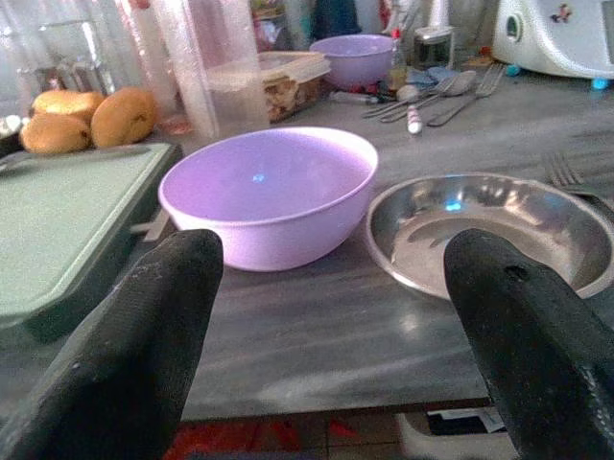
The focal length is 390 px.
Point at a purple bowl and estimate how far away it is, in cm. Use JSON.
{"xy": [268, 192], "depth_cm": 30.2}
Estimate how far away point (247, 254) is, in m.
0.22
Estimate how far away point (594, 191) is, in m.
0.29
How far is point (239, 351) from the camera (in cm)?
21.0
